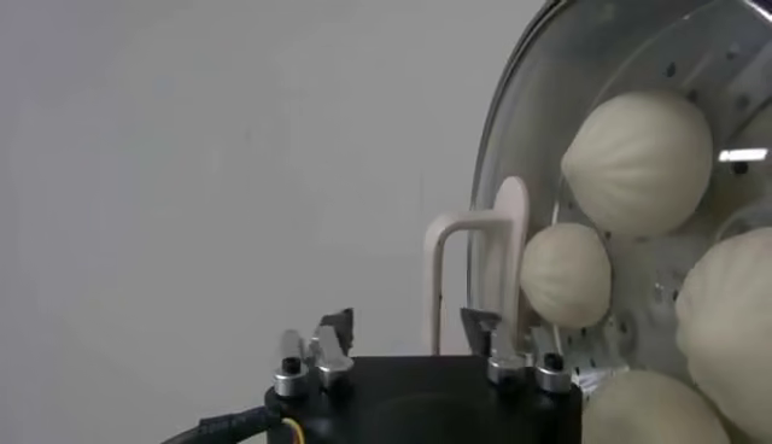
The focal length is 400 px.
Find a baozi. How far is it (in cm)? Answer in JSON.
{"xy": [566, 276], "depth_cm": 26.3}
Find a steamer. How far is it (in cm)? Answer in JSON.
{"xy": [531, 122], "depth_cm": 27.8}
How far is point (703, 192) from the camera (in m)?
0.192
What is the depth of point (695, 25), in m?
0.189
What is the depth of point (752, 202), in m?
0.172
